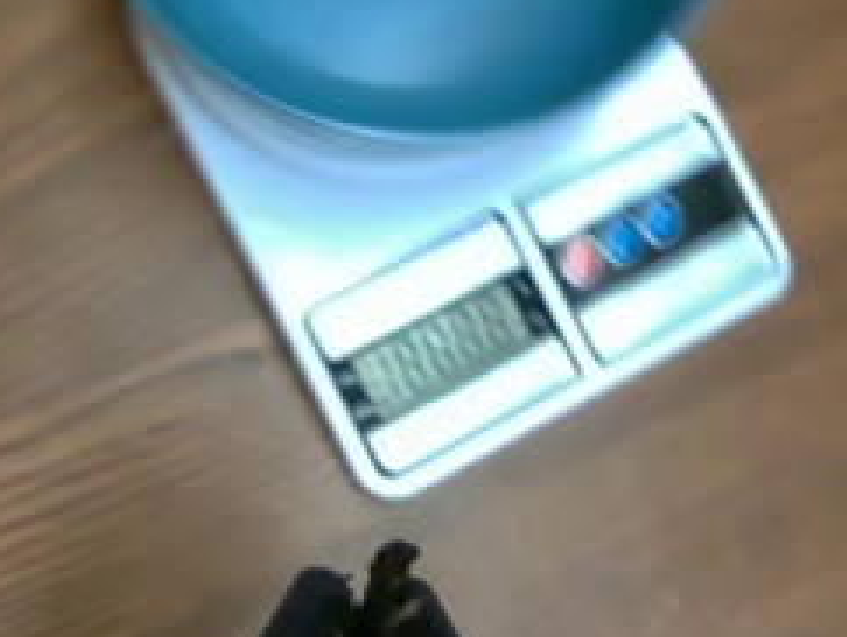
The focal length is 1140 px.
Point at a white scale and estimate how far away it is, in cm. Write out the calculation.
Pixel: (491, 271)
Edges: (254, 271), (683, 57)
Size in the image = √((683 - 254)² + (271 - 57)²) = 479 px
True size ≈ 14.9 cm
Distance = focal length · true size / size in the image = 1140 · 14.9 / 479 = 35.5 cm
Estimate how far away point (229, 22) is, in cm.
31.9
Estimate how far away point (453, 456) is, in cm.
33.1
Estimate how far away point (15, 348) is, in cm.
34.0
